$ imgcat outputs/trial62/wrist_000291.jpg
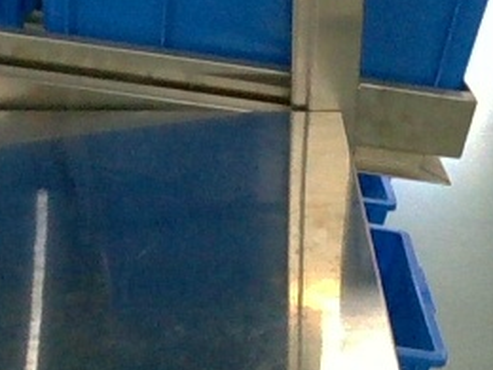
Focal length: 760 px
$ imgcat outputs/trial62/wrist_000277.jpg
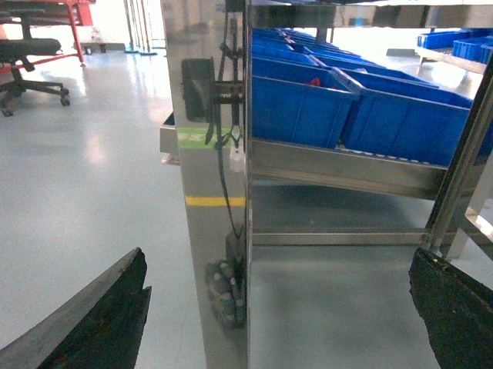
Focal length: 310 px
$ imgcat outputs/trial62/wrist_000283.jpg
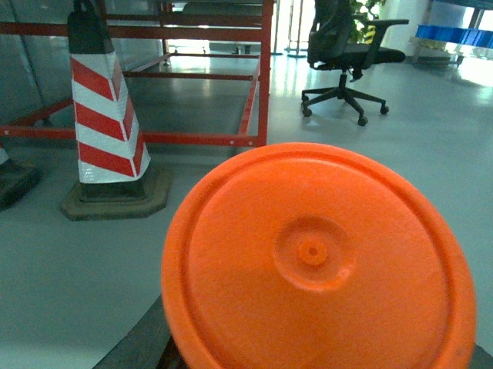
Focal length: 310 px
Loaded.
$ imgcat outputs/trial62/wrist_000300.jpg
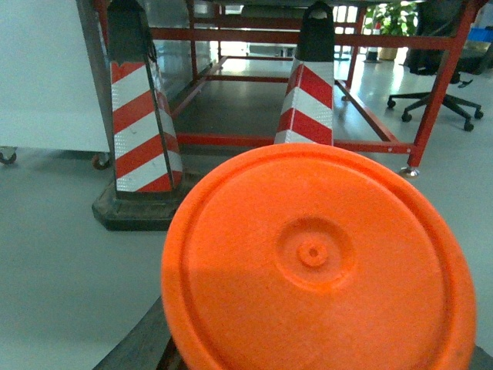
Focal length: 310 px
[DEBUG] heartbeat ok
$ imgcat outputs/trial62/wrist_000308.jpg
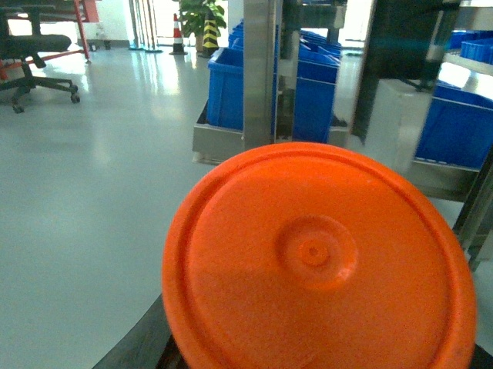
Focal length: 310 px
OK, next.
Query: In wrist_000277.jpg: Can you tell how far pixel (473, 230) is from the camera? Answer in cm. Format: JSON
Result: {"estimate_cm": 74.8}
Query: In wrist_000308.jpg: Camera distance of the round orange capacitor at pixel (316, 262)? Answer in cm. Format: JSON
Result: {"estimate_cm": 6.7}
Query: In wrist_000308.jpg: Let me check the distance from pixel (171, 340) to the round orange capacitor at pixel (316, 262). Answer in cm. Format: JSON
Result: {"estimate_cm": 3.5}
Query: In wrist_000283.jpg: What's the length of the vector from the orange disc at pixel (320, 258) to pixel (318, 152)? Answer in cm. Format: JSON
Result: {"estimate_cm": 2.3}
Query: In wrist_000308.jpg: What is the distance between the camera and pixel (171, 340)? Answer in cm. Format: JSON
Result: {"estimate_cm": 6.6}
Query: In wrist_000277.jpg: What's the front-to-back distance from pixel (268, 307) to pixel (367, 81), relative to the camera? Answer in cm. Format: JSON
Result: {"estimate_cm": 34.5}
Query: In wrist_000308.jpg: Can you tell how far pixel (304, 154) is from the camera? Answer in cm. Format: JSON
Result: {"estimate_cm": 6.7}
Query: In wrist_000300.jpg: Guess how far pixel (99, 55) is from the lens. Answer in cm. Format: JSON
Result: {"estimate_cm": 115.4}
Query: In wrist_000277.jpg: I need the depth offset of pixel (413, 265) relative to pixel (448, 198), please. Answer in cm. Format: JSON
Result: {"estimate_cm": -73.3}
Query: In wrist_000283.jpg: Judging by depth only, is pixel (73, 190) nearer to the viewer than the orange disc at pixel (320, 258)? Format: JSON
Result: {"estimate": false}
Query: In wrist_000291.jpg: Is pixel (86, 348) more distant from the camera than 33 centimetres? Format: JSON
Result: {"estimate": true}
